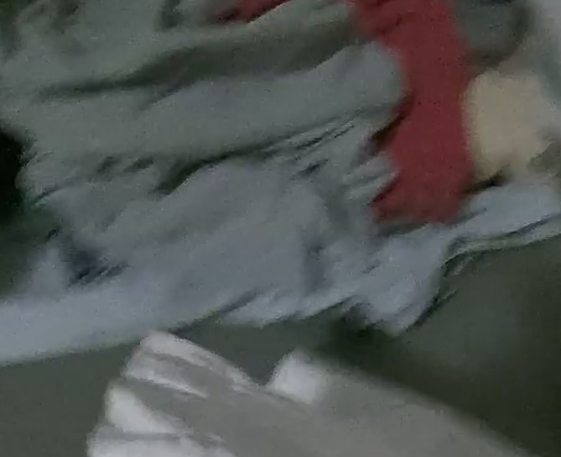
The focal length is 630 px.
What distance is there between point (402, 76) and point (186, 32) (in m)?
0.120

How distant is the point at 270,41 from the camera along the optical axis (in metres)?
0.331

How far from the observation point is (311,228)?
0.337 meters

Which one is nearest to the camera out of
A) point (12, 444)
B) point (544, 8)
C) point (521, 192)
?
point (12, 444)

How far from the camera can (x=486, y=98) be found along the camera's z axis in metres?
0.409

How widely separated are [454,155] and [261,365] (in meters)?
0.166

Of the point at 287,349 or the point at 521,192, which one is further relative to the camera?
the point at 521,192

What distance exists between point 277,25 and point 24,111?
139mm

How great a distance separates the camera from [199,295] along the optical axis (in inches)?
13.80

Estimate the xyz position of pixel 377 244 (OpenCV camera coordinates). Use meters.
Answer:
(0.054, 0.009, 0.344)

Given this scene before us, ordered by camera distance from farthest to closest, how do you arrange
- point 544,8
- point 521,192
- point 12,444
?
1. point 544,8
2. point 521,192
3. point 12,444

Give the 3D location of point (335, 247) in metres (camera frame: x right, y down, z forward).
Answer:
(0.030, 0.011, 0.344)

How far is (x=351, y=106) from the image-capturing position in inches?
12.95

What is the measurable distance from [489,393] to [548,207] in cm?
16.8

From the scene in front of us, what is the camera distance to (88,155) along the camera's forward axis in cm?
32.2

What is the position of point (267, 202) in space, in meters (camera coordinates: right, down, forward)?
(-0.007, -0.015, 0.342)

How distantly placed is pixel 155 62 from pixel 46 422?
192 mm

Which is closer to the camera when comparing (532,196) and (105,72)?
(105,72)

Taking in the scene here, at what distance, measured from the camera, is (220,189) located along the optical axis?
0.343m

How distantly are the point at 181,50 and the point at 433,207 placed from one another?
0.565 ft

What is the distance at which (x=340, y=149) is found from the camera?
0.334m

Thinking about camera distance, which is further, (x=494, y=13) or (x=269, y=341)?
(x=494, y=13)

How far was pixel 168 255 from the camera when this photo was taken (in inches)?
13.68
